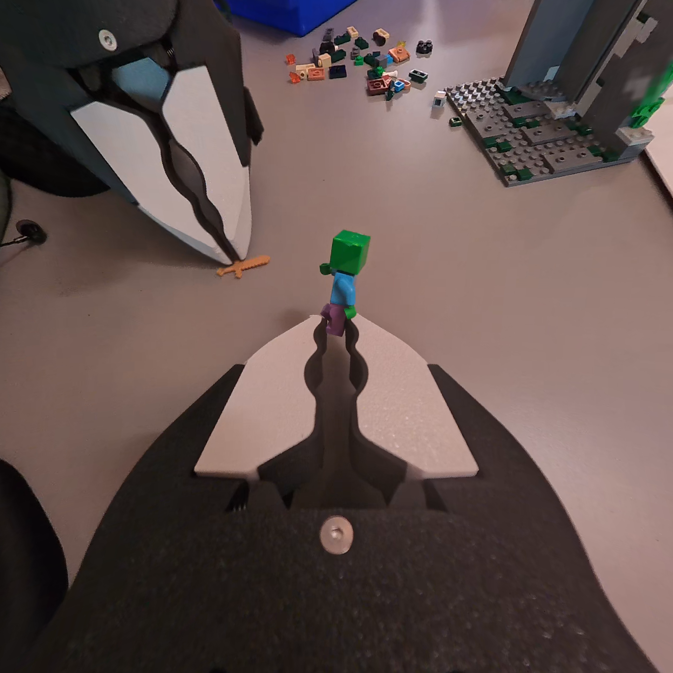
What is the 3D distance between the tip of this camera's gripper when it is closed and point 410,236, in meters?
0.092

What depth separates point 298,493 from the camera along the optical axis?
0.439 feet

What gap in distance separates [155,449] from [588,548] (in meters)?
0.170

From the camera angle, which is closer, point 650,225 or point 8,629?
point 8,629

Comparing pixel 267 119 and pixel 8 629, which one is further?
pixel 267 119

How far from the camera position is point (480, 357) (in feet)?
0.510

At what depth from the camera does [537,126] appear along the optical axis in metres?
0.220

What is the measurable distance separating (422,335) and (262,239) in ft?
0.419

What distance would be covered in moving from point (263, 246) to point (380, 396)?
0.501ft

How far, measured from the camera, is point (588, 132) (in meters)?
0.215

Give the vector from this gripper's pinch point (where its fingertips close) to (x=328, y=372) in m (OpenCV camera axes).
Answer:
(-0.004, 0.028, 0.013)

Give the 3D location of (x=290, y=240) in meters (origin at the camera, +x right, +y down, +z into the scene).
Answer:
(-0.032, -0.067, 0.197)

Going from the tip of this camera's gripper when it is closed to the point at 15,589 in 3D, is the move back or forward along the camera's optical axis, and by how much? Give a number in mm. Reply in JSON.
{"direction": "back", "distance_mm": 31}

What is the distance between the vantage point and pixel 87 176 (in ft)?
0.717

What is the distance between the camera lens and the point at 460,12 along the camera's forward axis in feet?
1.032

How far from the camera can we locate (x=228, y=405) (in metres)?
0.080

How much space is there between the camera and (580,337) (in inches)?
6.17

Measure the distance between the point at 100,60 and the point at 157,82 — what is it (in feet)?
0.088

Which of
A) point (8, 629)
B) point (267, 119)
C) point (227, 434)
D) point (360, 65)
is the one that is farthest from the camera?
point (360, 65)

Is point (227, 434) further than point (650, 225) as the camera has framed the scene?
No

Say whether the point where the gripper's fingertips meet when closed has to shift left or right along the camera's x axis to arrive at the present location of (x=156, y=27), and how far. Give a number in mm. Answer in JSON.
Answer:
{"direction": "left", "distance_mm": 72}

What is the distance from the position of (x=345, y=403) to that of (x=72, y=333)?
0.176m

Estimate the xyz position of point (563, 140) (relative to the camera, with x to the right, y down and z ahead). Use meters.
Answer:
(0.174, -0.150, 0.216)

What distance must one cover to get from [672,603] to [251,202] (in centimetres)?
30.3

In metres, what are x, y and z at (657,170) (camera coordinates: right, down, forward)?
(0.225, -0.116, 0.198)

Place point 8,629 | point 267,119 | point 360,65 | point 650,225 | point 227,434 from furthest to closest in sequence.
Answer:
1. point 360,65
2. point 267,119
3. point 650,225
4. point 8,629
5. point 227,434

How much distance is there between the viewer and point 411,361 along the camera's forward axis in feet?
0.318
